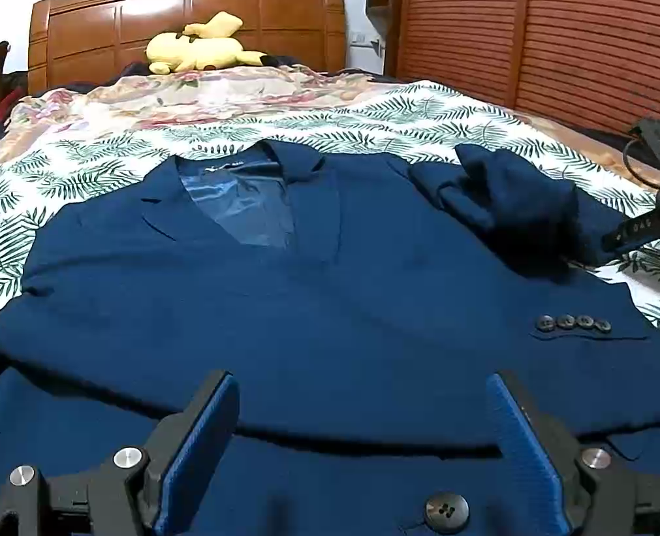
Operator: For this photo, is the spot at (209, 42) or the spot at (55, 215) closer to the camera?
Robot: the spot at (55, 215)
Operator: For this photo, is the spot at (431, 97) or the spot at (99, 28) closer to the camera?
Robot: the spot at (431, 97)
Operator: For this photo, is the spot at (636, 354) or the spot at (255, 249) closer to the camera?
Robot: the spot at (636, 354)
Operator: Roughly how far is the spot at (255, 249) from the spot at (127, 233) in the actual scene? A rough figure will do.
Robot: 5 in
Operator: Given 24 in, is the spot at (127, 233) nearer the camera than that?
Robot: yes
